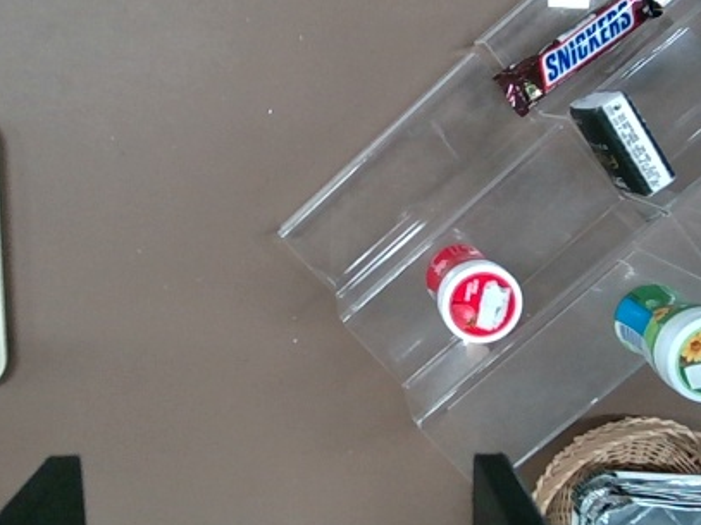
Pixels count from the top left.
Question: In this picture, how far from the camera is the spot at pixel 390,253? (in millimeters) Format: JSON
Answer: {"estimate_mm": 604}

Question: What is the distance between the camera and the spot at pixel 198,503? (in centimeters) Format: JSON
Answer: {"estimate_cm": 66.8}

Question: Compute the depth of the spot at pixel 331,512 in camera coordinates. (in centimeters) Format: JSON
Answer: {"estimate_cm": 67.1}

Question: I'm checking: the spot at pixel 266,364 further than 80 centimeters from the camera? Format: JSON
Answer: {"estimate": false}

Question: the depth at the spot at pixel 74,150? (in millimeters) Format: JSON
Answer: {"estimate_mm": 591}

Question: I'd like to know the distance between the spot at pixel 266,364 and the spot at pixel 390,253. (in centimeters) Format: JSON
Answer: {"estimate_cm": 15.5}

